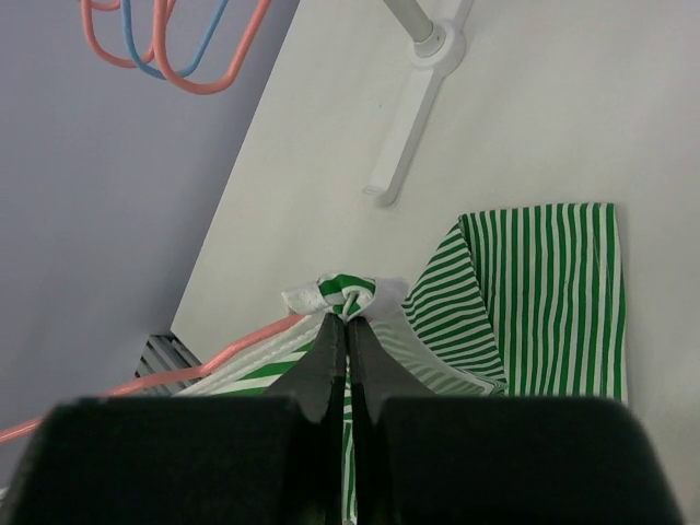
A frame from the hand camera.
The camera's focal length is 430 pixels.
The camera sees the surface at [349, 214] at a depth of 52 centimeters.
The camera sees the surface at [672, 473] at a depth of 29 centimeters.
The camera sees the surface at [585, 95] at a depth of 38 centimeters.
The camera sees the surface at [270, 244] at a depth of 60 centimeters.
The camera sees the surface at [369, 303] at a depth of 14 centimeters.
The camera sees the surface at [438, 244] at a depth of 44 centimeters.
